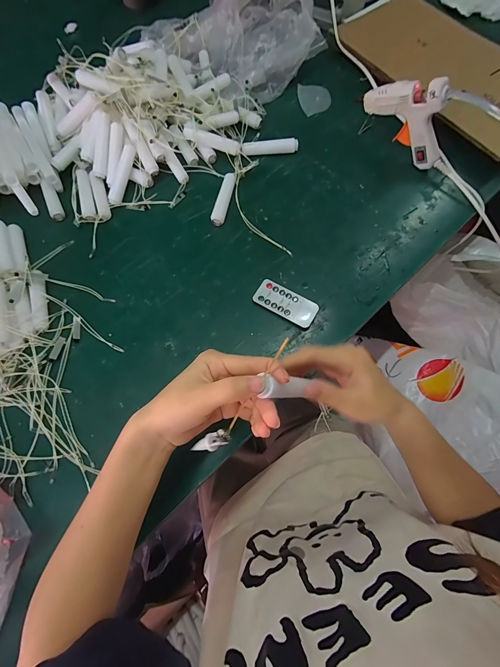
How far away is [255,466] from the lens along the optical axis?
604 millimetres

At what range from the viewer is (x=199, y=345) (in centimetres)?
39.1

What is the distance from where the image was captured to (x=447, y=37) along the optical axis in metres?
0.53

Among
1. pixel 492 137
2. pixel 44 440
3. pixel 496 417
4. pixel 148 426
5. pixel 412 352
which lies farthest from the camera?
pixel 412 352

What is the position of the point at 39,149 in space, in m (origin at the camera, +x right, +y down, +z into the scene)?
(-0.335, -0.293, 0.479)

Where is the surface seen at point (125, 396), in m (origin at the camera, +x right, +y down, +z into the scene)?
(-0.155, 0.078, 0.375)

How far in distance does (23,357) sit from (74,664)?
31.4 centimetres

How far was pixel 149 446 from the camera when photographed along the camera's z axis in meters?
0.26

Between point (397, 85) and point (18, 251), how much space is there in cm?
59.3

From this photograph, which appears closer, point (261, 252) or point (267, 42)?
point (261, 252)

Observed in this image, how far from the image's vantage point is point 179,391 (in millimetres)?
240

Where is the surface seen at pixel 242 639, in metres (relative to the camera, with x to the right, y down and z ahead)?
(-0.006, 0.251, 0.247)

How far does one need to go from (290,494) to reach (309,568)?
19.2 cm

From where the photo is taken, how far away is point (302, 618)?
23.7 cm

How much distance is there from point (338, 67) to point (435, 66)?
16.7 cm

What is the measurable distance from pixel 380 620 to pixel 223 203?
0.48 meters

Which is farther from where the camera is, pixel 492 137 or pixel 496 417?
pixel 496 417

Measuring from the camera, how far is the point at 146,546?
2.944 feet

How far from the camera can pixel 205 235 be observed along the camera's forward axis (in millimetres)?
450

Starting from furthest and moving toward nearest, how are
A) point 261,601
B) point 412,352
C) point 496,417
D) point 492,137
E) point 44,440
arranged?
point 412,352 > point 496,417 > point 492,137 > point 44,440 > point 261,601

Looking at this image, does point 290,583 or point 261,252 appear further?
point 261,252

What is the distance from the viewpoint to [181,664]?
27.6cm

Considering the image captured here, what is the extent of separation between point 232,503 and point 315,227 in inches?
20.41
